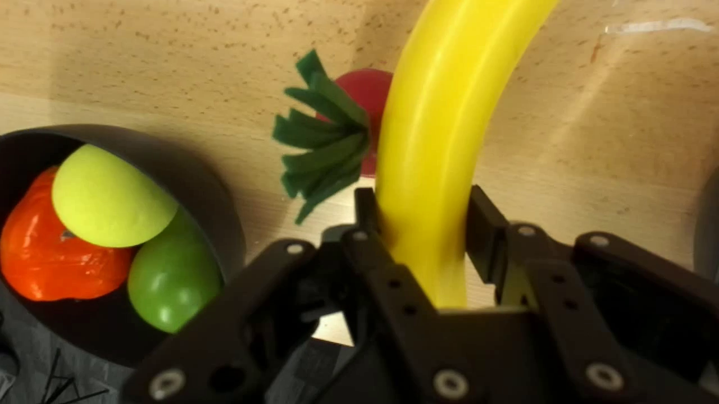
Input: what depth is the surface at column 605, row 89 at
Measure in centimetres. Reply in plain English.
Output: The z-distance from the camera to the surface at column 605, row 89 is 19.7 cm.
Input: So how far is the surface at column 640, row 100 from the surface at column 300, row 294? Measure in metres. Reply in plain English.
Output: The straight-line distance between the surface at column 640, row 100 and the surface at column 300, row 294 is 0.184 m.
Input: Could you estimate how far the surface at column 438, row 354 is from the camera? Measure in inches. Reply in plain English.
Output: The surface at column 438, row 354 has a depth from the camera of 2.9 in.
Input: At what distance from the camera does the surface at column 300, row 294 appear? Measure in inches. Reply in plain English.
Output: The camera sees the surface at column 300, row 294 at a depth of 4.5 in.
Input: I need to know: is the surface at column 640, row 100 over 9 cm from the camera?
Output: Yep.
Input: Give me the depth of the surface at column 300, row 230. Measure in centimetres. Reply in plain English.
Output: The distance between the lens and the surface at column 300, row 230 is 27.4 cm.
